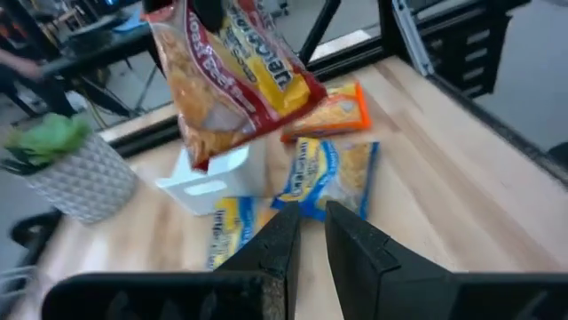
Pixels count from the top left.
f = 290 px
**sideways move needed to align with the packet at x=332, y=172?
[1] left: 2 inches
[2] right: 2 inches**
2

**If the gripper moves 19 inches in the direction it points, is it still short of the packet at x=332, y=172, or not?
[1] No
[2] Yes**
1

